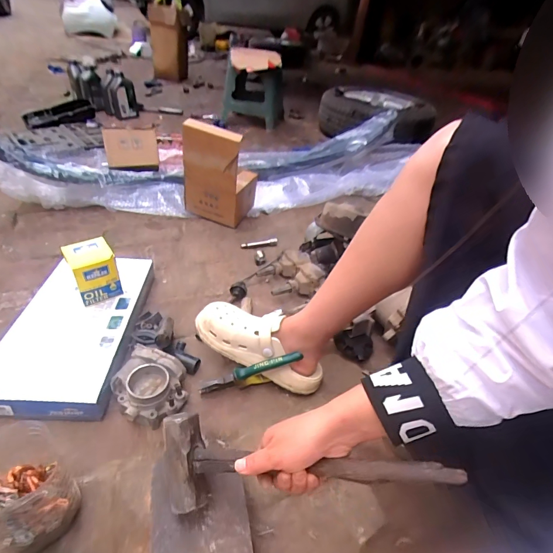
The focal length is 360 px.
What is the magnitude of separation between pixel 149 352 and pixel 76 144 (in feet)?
3.445

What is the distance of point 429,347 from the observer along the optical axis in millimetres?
338

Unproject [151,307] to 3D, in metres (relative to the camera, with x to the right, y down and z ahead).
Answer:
(-0.273, 0.069, 0.788)

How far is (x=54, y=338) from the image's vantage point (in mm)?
644

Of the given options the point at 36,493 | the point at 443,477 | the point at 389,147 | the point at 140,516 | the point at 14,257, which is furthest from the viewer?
the point at 389,147

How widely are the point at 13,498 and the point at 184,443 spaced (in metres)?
0.197

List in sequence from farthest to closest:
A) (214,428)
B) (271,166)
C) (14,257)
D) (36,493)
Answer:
(271,166)
(14,257)
(214,428)
(36,493)

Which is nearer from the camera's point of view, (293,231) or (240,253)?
(240,253)

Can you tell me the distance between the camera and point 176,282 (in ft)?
2.828

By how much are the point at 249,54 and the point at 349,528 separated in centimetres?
170.4

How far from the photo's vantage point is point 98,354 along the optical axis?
0.634m

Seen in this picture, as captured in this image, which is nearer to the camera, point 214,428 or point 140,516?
point 140,516

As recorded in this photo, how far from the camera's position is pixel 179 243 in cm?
96.3

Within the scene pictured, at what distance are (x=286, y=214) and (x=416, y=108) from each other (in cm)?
110.2

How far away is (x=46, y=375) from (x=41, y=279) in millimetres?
321

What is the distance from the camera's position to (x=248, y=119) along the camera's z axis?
1.845 meters

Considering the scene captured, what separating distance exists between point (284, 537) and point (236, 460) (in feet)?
0.635

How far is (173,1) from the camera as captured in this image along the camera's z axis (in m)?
1.999

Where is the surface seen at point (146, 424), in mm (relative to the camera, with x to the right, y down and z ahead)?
(-210, 238, 581)

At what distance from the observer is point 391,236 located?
0.475m

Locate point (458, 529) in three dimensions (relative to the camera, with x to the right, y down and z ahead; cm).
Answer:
(26.4, 36.6, 52.2)

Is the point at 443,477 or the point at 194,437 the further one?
the point at 194,437

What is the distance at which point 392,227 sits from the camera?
469mm
